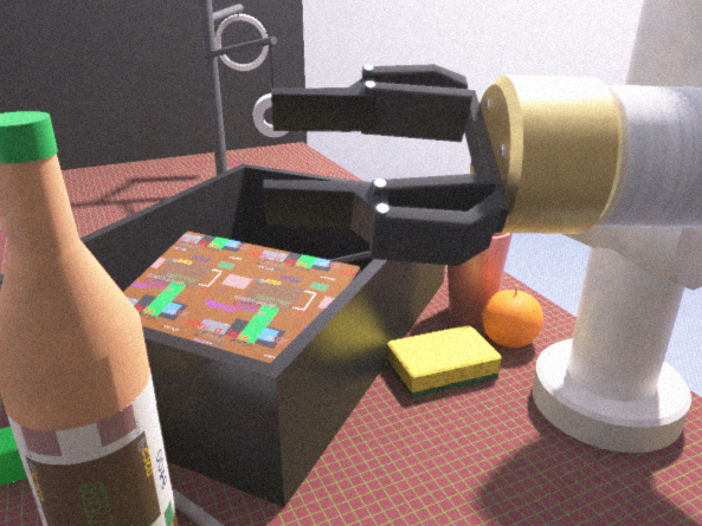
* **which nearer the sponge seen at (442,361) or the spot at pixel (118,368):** The spot at pixel (118,368).
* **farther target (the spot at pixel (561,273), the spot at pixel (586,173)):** The spot at pixel (561,273).
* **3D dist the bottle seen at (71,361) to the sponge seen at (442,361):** 359 mm.
